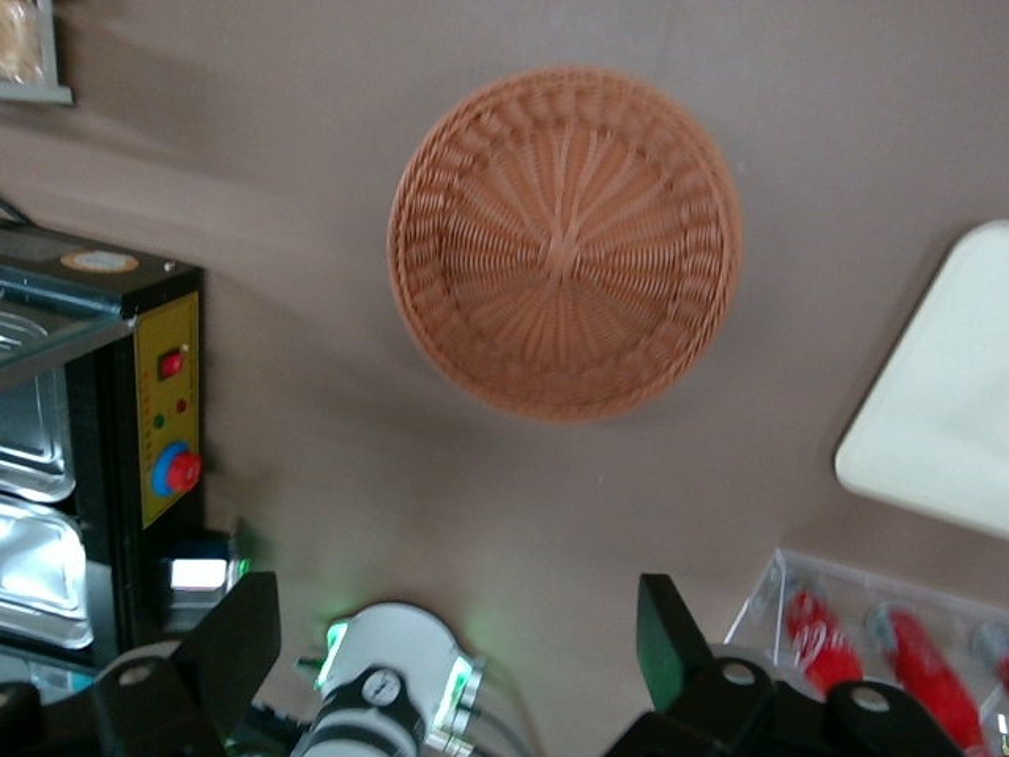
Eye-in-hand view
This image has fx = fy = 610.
The physical width of the empty basket located at (565, 261) comes out to 29.2 cm.
The tray located at (941, 402) sits 56.6 cm from the camera.
Straight-line distance, the tray located at (941, 402) to the empty basket located at (565, 261): 37.6 cm.
